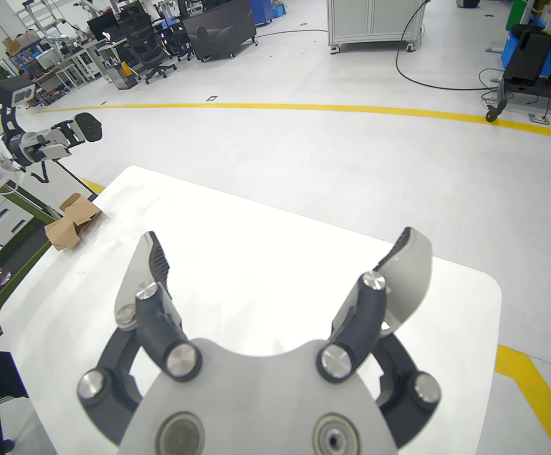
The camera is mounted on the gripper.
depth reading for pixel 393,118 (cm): 150
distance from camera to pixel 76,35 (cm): 241
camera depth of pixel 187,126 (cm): 209
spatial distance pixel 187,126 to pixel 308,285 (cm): 223
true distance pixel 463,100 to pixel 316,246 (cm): 201
